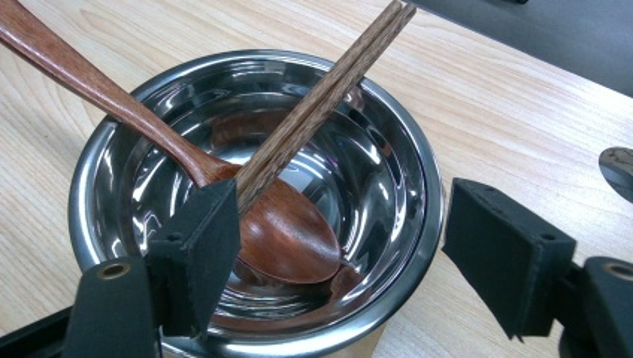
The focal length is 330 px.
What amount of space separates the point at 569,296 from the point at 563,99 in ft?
0.78

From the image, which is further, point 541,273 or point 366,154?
point 366,154

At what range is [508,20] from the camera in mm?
1389

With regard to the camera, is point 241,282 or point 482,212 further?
point 241,282

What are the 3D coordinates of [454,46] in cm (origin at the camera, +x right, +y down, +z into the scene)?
(11.3, -10.7, 26.1)

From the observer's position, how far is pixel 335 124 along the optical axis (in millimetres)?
160

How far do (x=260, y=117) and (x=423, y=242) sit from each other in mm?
100

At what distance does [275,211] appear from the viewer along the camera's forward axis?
0.462ft

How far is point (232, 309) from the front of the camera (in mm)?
118

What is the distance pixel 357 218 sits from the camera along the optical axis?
15.1 cm

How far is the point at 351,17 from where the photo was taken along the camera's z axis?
0.27 meters

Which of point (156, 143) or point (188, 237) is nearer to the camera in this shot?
point (188, 237)

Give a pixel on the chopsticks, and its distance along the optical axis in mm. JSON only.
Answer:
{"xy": [321, 100], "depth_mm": 135}

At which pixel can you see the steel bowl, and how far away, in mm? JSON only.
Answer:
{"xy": [388, 157], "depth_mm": 144}

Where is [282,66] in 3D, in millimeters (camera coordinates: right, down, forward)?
(-16, -55, 158)

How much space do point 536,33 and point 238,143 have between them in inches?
64.91

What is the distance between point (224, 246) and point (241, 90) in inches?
3.90

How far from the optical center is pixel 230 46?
233 millimetres

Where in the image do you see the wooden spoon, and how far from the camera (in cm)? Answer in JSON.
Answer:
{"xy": [288, 240], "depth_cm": 13.8}

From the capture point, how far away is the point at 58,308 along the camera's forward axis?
13.5 cm
